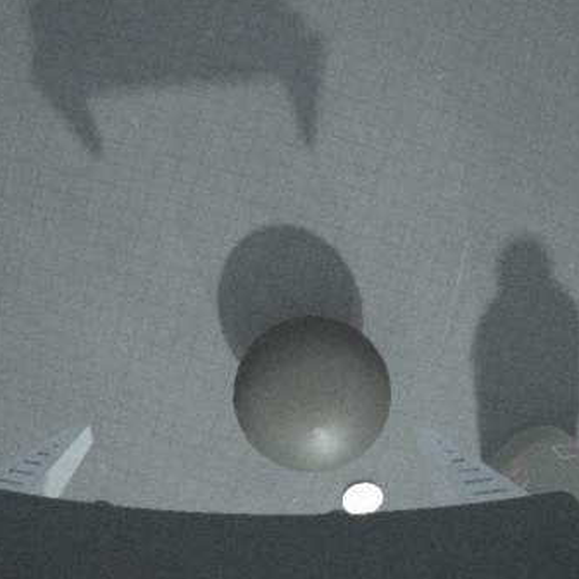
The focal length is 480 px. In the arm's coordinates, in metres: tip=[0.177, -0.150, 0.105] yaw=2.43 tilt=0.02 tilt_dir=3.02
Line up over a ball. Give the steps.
Ball: at (312, 393)
Where the gripper would land: (258, 365)
Offset right in the image ≈ 0.019 m
Offset up in the image ≈ -0.006 m
Image right, in the arm's axes = (cos(yaw), sin(yaw)) = (cos(2.43), sin(2.43)) = (-0.757, 0.653)
Image up, in the arm's axes = (-sin(yaw), cos(yaw)) = (-0.653, -0.757)
Move = offset right · image right + offset up · image up = 0.019 · (-0.757, 0.653) + (-0.006) · (-0.653, -0.757) = (-0.010, 0.017) m
Target = tip + move = (0.177, -0.150) + (-0.010, 0.017) = (0.167, -0.133) m
Length of the move = √((-0.010)² + 0.017²) = 0.01972 m
Lined up to begin with (within 0.02 m)? 0.01972 < 0.02, so yes
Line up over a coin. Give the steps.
Coin: at (362, 497)
Where the gripper would land: (258, 365)
Offset right in the image ≈ 0.053 m
Offset up in the image ≈ -0.098 m
Image right, in the arm's axes = (cos(yaw), sin(yaw)) = (cos(2.43), sin(2.43)) = (-0.757, 0.653)
Image up, in the arm's axes = (-sin(yaw), cos(yaw)) = (-0.653, -0.757)
Move = offset right · image right + offset up · image up = 0.053 · (-0.757, 0.653) + (-0.098) · (-0.653, -0.757) = (0.024, 0.109) m
Target = tip + move = (0.177, -0.150) + (0.024, 0.109) = (0.201, -0.041) m
Length of the move = √(0.024² + 0.109²) = 0.112 m
Lined up to begin with (within 0.02 m)? 0.112 ≥ 0.02, so no
